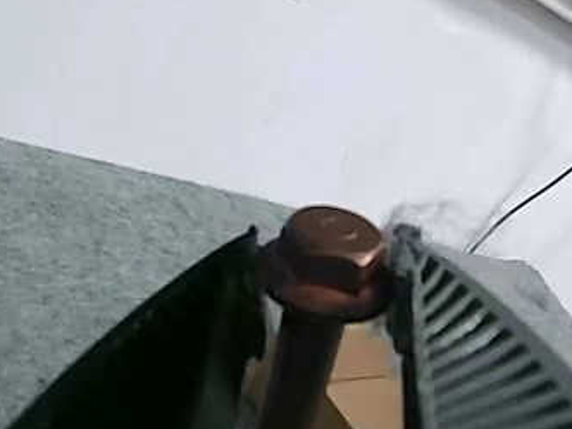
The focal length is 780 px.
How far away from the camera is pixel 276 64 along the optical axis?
0.52 m

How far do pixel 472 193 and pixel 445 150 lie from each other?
70 millimetres

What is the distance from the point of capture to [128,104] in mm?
489

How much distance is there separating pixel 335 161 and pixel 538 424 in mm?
513

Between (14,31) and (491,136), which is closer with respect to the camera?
(14,31)

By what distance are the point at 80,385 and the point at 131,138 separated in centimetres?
42.0

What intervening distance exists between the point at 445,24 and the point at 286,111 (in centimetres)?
13.9

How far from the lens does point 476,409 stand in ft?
0.31

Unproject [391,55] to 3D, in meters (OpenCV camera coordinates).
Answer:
(0.078, -0.117, 0.563)

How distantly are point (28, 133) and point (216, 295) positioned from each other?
38.9 cm

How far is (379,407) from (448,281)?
338 mm

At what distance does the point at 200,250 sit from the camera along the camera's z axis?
489 mm

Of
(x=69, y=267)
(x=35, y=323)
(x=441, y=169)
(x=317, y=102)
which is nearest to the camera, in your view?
(x=35, y=323)

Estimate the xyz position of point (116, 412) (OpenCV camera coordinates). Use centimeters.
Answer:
(-2.0, 2.3, 9.4)

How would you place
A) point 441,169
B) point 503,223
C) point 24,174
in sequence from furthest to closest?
point 503,223
point 441,169
point 24,174

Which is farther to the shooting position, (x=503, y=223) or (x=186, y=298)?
(x=503, y=223)

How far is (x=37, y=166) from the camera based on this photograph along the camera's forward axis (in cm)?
47.1

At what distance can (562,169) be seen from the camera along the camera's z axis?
73.6 cm

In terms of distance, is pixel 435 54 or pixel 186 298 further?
pixel 435 54

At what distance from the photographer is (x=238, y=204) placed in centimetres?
57.5

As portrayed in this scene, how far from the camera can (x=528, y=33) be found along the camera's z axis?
612 millimetres

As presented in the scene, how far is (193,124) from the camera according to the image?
520 mm

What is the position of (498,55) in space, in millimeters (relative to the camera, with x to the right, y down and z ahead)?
(172, -128, 611)
